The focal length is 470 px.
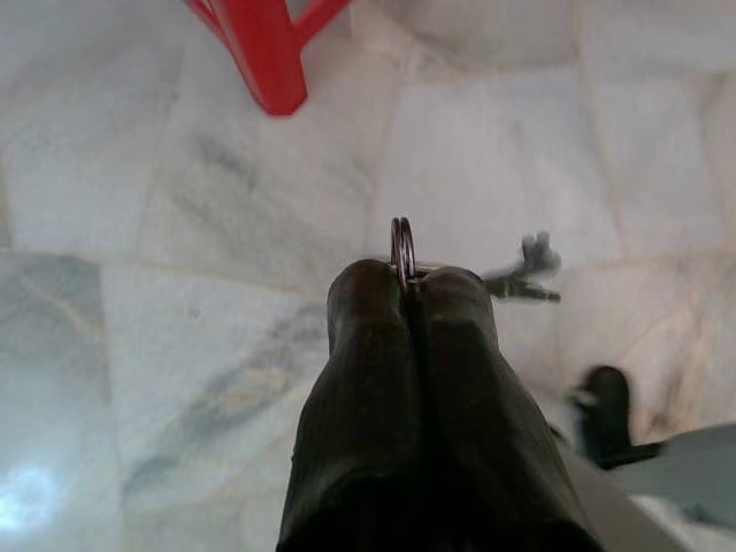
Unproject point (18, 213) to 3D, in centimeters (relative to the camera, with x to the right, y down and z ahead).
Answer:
(-49.0, -8.5, 64.7)

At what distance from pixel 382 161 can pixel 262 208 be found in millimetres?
174

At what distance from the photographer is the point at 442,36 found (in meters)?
0.651

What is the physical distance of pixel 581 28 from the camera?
650 millimetres

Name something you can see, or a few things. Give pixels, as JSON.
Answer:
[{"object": "keys", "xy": [523, 277]}, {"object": "metal key ring", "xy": [403, 244]}]

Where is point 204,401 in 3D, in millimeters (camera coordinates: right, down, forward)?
(-220, 168, 613)

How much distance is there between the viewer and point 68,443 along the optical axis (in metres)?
0.618

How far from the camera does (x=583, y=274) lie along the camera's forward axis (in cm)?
61.8

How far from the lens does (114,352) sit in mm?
625

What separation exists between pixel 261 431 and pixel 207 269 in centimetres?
22.6

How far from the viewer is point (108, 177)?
25.44 inches

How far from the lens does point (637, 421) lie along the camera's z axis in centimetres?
60.9

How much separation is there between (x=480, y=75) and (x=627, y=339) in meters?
0.409

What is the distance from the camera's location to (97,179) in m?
0.647

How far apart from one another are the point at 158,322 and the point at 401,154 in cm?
40.0
